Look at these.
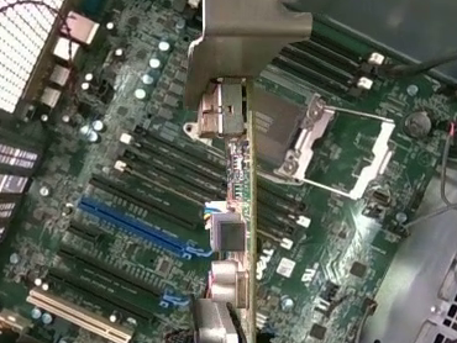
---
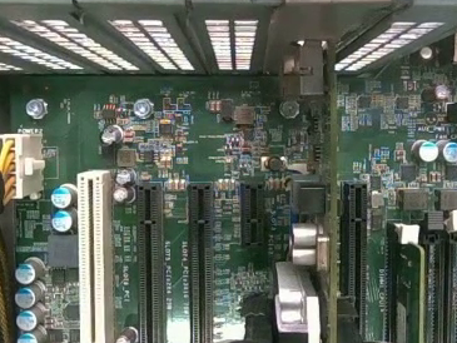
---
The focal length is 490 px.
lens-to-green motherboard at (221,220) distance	202 mm
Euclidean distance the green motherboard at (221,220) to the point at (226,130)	36 mm
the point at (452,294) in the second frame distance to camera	200 mm
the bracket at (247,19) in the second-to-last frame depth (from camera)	112 mm
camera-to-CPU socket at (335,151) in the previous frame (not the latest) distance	393 mm
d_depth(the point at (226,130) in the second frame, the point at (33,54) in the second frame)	48 mm
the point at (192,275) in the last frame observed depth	203 mm
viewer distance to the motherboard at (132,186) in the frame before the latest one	378 mm
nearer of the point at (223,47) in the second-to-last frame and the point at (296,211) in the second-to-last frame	The point at (223,47) in the second-to-last frame
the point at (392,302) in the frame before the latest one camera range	405 mm
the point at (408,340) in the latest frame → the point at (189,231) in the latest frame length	98 mm
